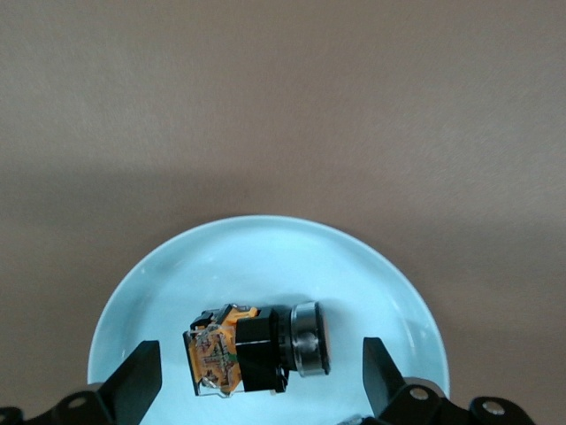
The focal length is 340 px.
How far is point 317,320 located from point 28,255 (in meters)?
0.162

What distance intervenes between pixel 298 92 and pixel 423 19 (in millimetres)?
70

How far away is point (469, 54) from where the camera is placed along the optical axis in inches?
6.59

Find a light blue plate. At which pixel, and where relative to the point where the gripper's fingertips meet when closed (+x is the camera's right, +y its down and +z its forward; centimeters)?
(265, 256), offset (0.0, -4.1, 1.6)

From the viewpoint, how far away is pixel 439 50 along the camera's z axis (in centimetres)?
16.8

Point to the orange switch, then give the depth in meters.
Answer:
[252, 350], 0.158 meters

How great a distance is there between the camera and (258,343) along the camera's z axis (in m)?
0.157

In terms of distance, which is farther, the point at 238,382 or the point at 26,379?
the point at 26,379

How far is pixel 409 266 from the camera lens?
0.181 metres

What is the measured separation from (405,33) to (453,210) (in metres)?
0.092

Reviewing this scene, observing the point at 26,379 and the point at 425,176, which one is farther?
the point at 26,379

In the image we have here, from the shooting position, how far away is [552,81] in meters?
0.167

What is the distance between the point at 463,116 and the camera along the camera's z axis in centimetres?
17.1

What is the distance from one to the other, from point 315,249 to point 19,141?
168mm

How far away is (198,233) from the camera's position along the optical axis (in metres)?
0.169

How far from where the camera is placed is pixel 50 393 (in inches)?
7.78

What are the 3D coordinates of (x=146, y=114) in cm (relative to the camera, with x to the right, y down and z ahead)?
(-7.2, -5.3, 17.7)

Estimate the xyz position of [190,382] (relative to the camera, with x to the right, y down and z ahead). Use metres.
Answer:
(-0.053, 0.093, 0.191)
